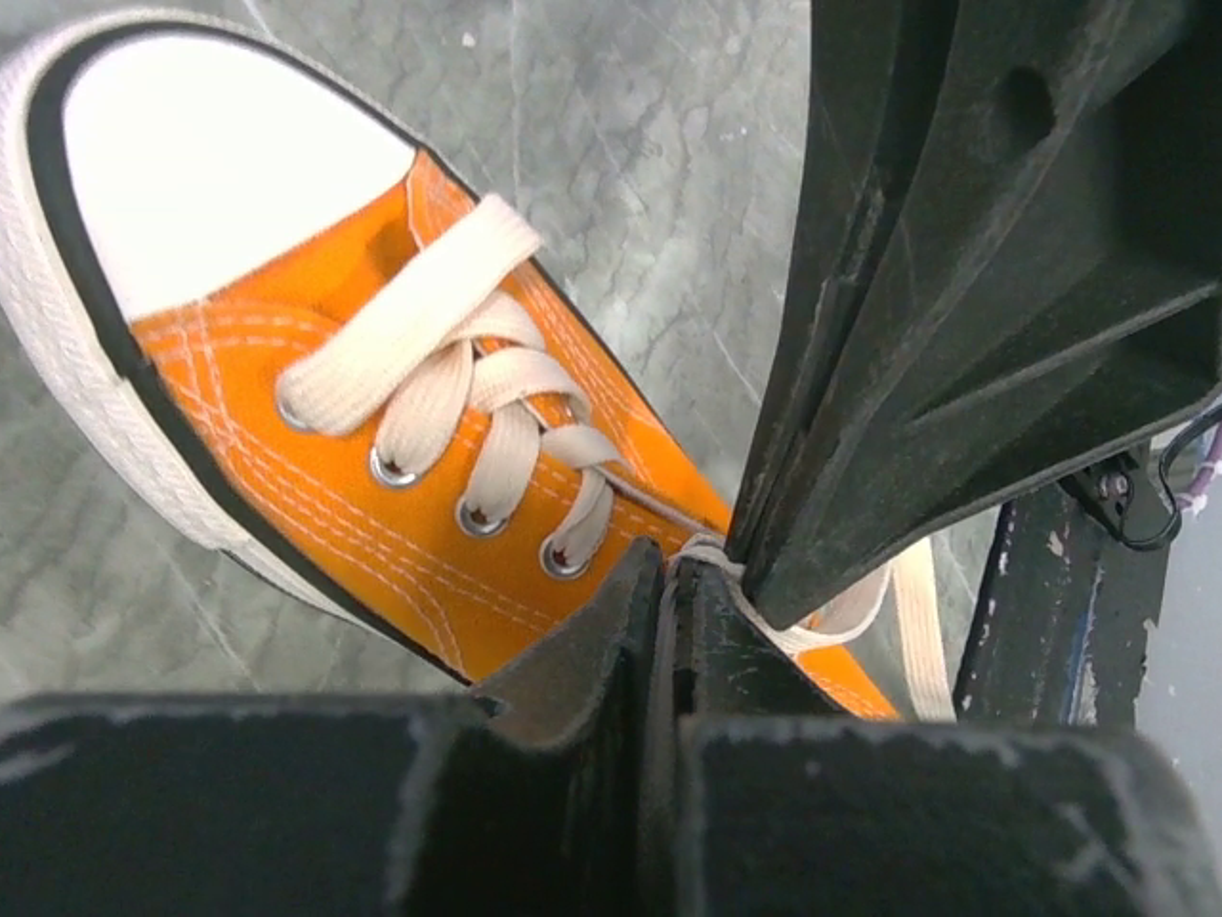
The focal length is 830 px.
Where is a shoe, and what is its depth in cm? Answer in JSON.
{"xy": [321, 362], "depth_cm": 12.5}
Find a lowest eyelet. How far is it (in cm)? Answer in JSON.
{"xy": [478, 526], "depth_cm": 14.7}
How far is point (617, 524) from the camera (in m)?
0.154
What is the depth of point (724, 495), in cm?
24.2
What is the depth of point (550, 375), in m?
0.155
